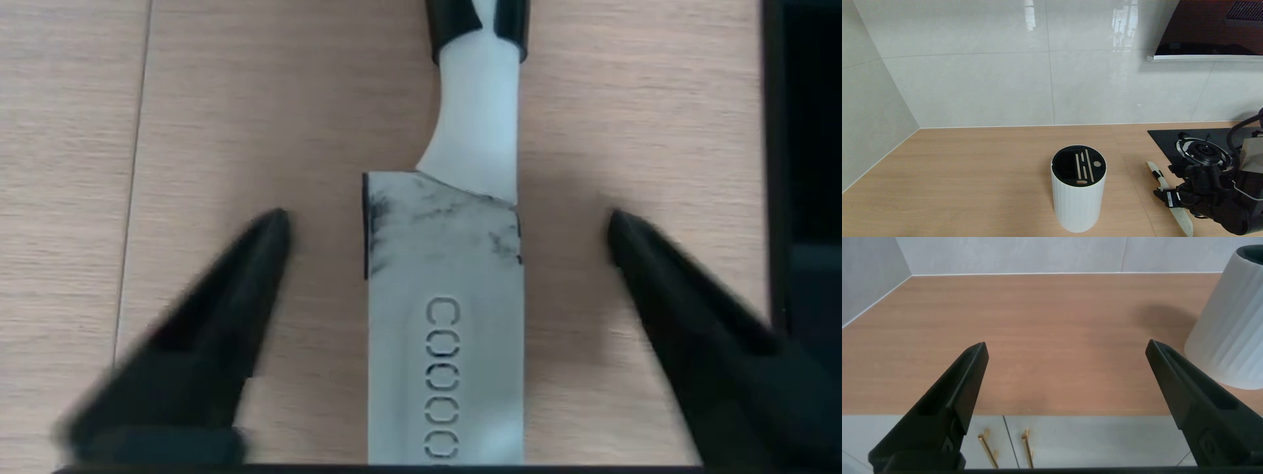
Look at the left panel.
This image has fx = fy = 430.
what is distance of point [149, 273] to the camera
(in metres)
About 0.127 metres.
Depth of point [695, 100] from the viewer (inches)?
About 5.2 inches.
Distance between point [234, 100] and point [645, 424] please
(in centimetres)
About 15.5 centimetres.
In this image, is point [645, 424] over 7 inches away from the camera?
No.
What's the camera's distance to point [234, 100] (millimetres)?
About 132 millimetres.
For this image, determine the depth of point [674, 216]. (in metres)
About 0.129 metres.
